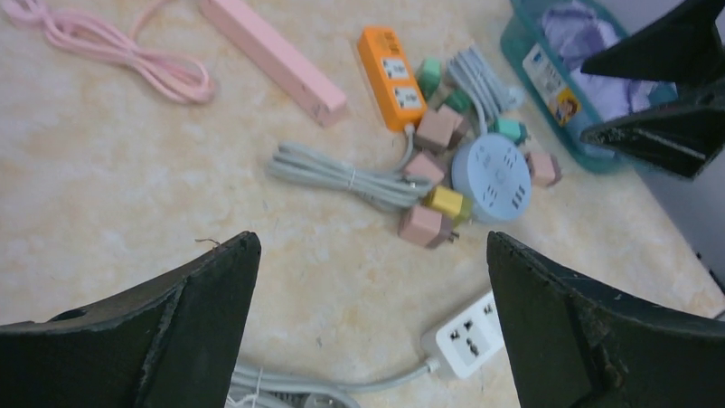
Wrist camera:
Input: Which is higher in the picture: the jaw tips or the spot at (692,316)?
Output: The jaw tips.
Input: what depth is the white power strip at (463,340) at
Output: 36.8 cm.
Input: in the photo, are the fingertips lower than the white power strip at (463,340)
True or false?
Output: False.
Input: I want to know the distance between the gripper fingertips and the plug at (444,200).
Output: 28.9 cm.
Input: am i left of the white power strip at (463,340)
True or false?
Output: True.
